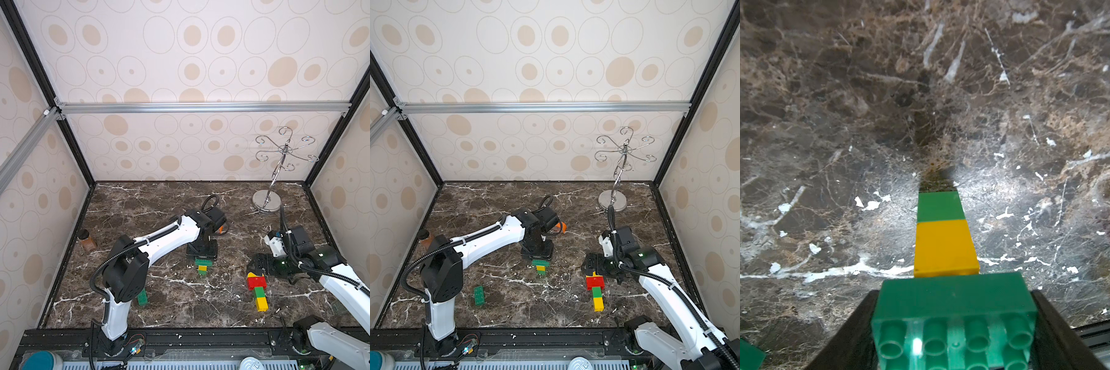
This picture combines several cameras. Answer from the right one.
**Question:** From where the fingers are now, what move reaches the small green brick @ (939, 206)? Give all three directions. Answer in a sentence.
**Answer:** My fingers reach the small green brick @ (939, 206) once I move 0.010 m to the left, 0.009 m up and 0.063 m forward.

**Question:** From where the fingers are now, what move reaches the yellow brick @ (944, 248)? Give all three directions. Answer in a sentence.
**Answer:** My fingers reach the yellow brick @ (944, 248) once I move 0.005 m to the left, 0.008 m up and 0.024 m forward.

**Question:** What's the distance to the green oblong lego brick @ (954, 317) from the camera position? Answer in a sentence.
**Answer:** From where the picture was taken, the green oblong lego brick @ (954, 317) is about 0.077 m away.

